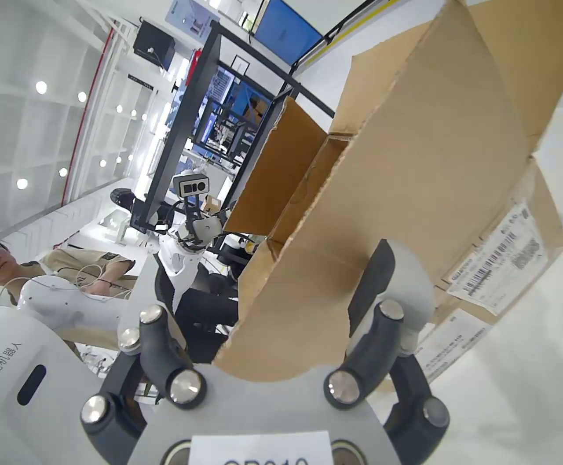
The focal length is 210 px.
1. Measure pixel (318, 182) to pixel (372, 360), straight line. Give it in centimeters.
37.3cm
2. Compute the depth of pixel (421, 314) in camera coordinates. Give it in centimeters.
7.2cm
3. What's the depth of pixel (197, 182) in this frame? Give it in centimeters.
43.8cm
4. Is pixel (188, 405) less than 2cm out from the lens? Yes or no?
no
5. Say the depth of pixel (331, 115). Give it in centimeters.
84.6cm
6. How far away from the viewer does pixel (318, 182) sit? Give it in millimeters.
403mm
